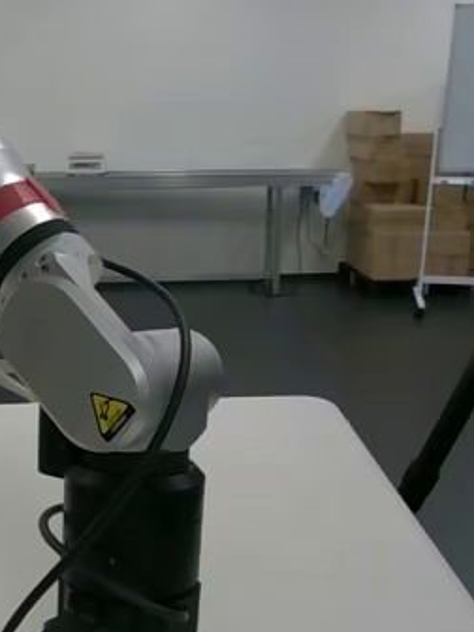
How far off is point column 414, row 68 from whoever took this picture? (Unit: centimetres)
544.2

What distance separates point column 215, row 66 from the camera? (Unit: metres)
5.216

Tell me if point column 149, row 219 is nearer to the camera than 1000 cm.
yes

